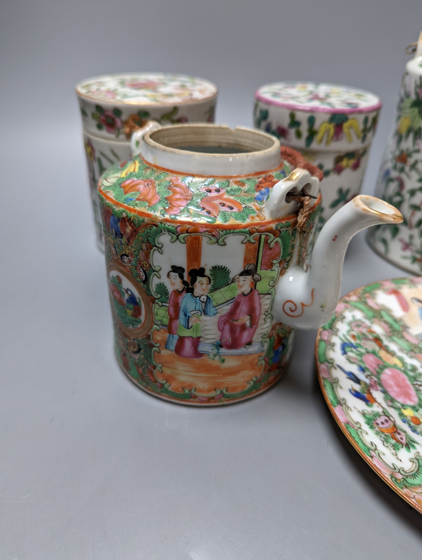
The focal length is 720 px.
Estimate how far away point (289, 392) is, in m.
0.388
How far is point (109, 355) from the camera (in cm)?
41.4
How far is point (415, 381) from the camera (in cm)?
37.7
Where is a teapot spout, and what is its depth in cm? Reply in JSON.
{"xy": [327, 265], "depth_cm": 32.5}
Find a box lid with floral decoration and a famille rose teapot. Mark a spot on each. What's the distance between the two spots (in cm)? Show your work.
Box lid with floral decoration: pixel (147, 88), depth ≈ 48.5 cm
Famille rose teapot: pixel (219, 258), depth ≈ 31.9 cm
Offset across the image ≈ 12.9 cm
Depth offset = 48.5 - 31.9 = 16.6 cm
Straight-line distance = √(offset across the image² + depth offset²) = √(12.9² + 16.6²) = 21.0 cm
